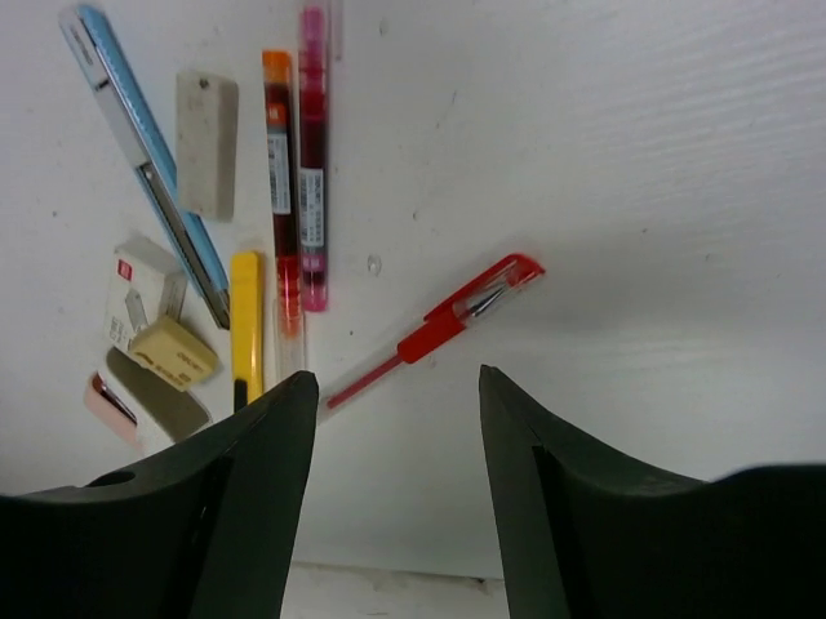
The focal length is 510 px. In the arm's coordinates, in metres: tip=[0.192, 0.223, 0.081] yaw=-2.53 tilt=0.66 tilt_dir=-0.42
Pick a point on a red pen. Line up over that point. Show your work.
Red pen: pixel (431, 333)
Where the gripper would land: (451, 323)
Offset right in the image ≈ -0.008 m
Offset up in the image ≈ -0.006 m
Image right, in the arm's axes = (cos(yaw), sin(yaw)) = (cos(-2.53), sin(-2.53)) = (-0.819, -0.574)
Image up, in the arm's axes = (-sin(yaw), cos(yaw)) = (0.574, -0.819)
Move = offset right × image right + offset up × image up = -0.008 × (-0.819, -0.574) + (-0.006) × (0.574, -0.819) = (0.003, 0.010) m
New position = tip + move = (0.192, 0.223) + (0.003, 0.010) = (0.195, 0.233) m
Length of the move = √(0.003² + 0.010²) = 0.010 m
Lined up already (within 0.02 m)? 0.010 < 0.02, so yes
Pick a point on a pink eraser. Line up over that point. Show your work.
Pink eraser: pixel (111, 400)
Where the gripper would land: (451, 323)
Offset right in the image ≈ -0.176 m
Offset up in the image ≈ -0.058 m
Image right, in the arm's axes = (cos(yaw), sin(yaw)) = (cos(-2.53), sin(-2.53)) = (-0.819, -0.574)
Image up, in the arm's axes = (-sin(yaw), cos(yaw)) = (0.574, -0.819)
Move = offset right × image right + offset up × image up = -0.176 × (-0.819, -0.574) + (-0.058) × (0.574, -0.819) = (0.111, 0.149) m
New position = tip + move = (0.192, 0.223) + (0.111, 0.149) = (0.303, 0.372) m
Length of the move = √(0.111² + 0.149²) = 0.186 m
Lined up already (within 0.02 m)? 0.186 ≥ 0.02, so no
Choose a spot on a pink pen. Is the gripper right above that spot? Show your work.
Pink pen: pixel (312, 181)
Where the gripper would land: (451, 323)
Offset right in the image ≈ -0.053 m
Offset up in the image ≈ 0.052 m
Image right, in the arm's axes = (cos(yaw), sin(yaw)) = (cos(-2.53), sin(-2.53)) = (-0.819, -0.574)
Image up, in the arm's axes = (-sin(yaw), cos(yaw)) = (0.574, -0.819)
Move = offset right × image right + offset up × image up = -0.053 × (-0.819, -0.574) + 0.052 × (0.574, -0.819) = (0.073, -0.012) m
New position = tip + move = (0.192, 0.223) + (0.073, -0.012) = (0.265, 0.211) m
Length of the move = √(0.073² + (-0.012)²) = 0.074 m
Lined up (within 0.02 m)? 0.074 ≥ 0.02, so no
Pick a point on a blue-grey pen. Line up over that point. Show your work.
Blue-grey pen: pixel (142, 163)
Where the gripper would land: (451, 323)
Offset right in the image ≈ -0.135 m
Offset up in the image ≈ 0.059 m
Image right, in the arm's axes = (cos(yaw), sin(yaw)) = (cos(-2.53), sin(-2.53)) = (-0.819, -0.574)
Image up, in the arm's axes = (-sin(yaw), cos(yaw)) = (0.574, -0.819)
Move = offset right × image right + offset up × image up = -0.135 × (-0.819, -0.574) + 0.059 × (0.574, -0.819) = (0.144, 0.029) m
New position = tip + move = (0.192, 0.223) + (0.144, 0.029) = (0.336, 0.252) m
Length of the move = √(0.144² + 0.029²) = 0.147 m
Lined up already (within 0.02 m)? 0.147 ≥ 0.02, so no
